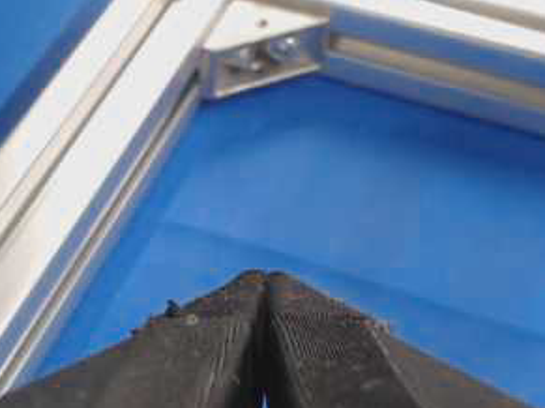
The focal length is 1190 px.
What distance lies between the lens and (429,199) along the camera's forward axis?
1.111 ft

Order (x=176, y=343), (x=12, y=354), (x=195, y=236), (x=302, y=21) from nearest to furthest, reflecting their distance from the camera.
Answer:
(x=176, y=343)
(x=12, y=354)
(x=195, y=236)
(x=302, y=21)

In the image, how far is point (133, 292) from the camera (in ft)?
1.006

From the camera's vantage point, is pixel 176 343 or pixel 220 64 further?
pixel 220 64

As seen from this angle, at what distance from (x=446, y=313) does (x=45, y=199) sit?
10.8cm

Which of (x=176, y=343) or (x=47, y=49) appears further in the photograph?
(x=47, y=49)

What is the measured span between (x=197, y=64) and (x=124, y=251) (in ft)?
0.239

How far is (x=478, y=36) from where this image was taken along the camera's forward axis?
1.169ft

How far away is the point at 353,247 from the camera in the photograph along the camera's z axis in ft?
1.058

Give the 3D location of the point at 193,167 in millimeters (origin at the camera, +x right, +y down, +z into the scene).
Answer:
(-23, -10, 343)

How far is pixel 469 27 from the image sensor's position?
360mm

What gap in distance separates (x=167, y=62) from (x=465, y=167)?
0.300ft

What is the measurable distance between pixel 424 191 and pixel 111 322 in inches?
3.91

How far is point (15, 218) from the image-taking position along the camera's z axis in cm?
30.9

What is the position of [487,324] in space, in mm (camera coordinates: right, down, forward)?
(55, 31, 305)

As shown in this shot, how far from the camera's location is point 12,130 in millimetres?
353

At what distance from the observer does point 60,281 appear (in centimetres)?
29.9

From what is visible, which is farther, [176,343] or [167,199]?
[167,199]

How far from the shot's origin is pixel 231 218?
1.077 feet

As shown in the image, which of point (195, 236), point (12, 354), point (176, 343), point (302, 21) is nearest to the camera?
point (176, 343)

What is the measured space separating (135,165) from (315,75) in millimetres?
74

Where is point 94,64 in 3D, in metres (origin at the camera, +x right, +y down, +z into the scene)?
(-0.052, -0.041, 0.350)

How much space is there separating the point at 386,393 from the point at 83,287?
221 mm
